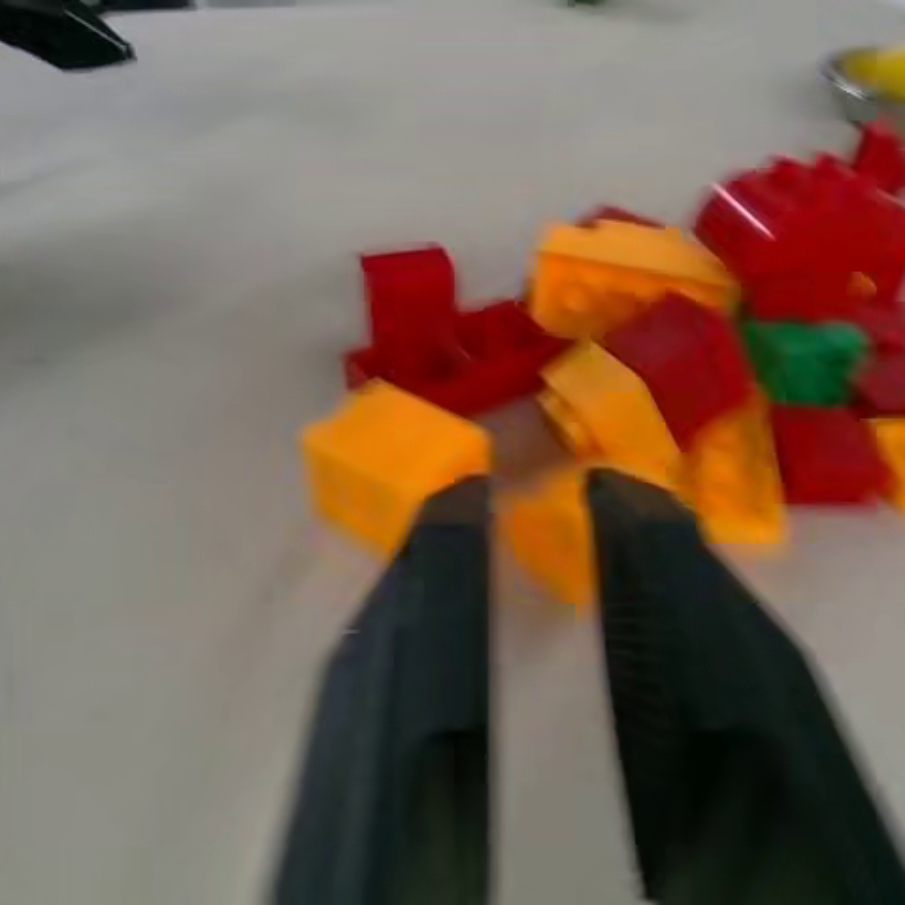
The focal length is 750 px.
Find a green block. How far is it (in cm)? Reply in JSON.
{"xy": [807, 359], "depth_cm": 22.4}
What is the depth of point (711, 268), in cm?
23.5
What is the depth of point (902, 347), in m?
0.252
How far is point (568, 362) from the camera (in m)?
0.205
